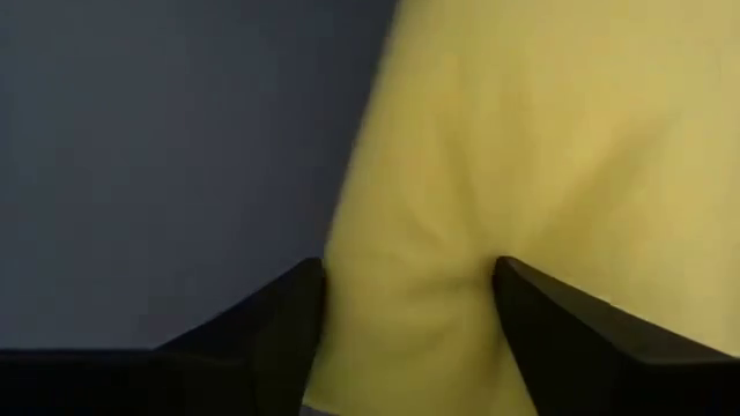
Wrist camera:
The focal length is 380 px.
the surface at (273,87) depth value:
14.9 cm
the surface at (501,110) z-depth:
11.1 cm
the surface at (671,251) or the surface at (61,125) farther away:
the surface at (61,125)
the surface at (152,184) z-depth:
13.2 cm
